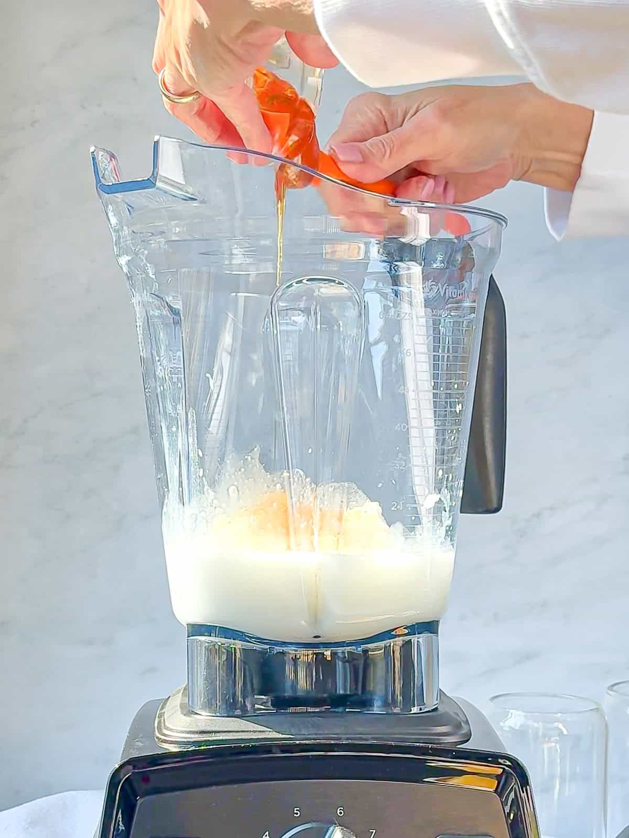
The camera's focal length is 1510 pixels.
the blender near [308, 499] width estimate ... 163 mm
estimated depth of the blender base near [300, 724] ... 687 mm
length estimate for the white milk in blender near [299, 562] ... 138 mm
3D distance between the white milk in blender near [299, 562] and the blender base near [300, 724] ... 76 mm
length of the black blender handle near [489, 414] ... 125 mm
